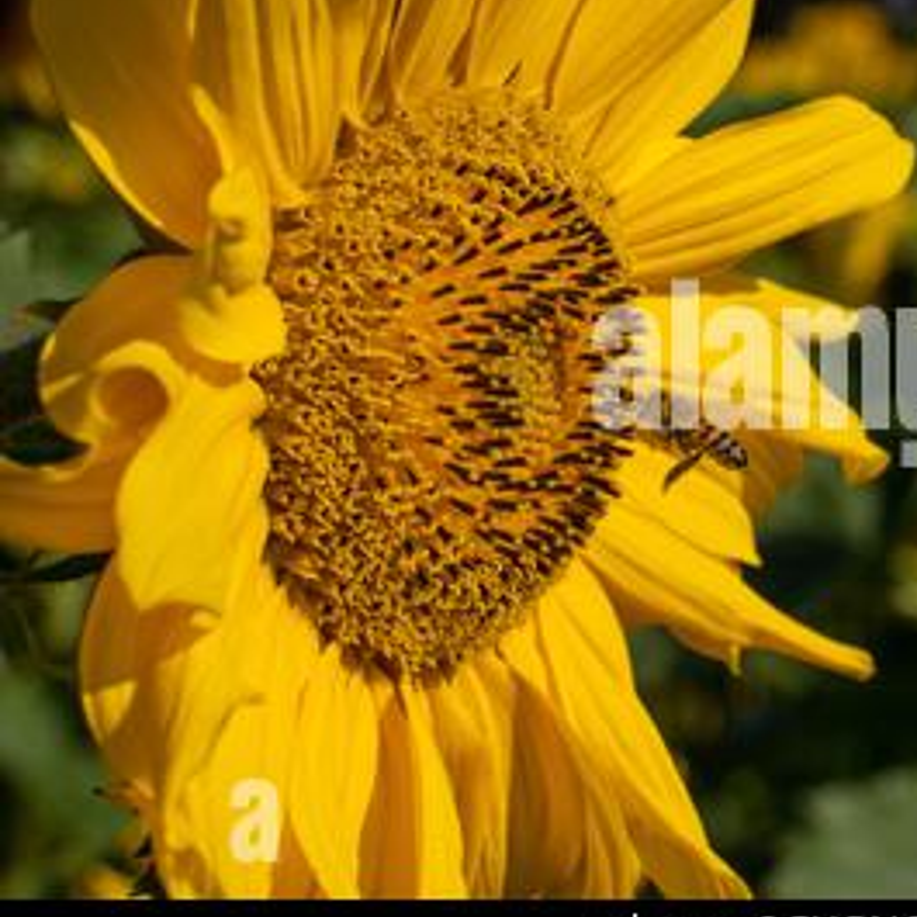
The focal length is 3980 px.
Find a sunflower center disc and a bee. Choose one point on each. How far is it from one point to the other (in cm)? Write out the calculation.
Sunflower center disc: pixel (437, 385), depth ≈ 59.9 cm
Bee: pixel (697, 444), depth ≈ 64.7 cm
Difference across the image ≈ 3.9 cm
Depth difference = 64.7 − 59.9 = 4.8 cm
Total distance = √(difference across the image² + depth difference²) = √(3.9² + 4.8²) = 6.2 cm
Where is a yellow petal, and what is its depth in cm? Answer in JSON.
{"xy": [126, 60], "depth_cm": 55.6}
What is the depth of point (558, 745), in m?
0.636
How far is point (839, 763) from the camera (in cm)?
96.6
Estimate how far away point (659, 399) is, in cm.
63.7
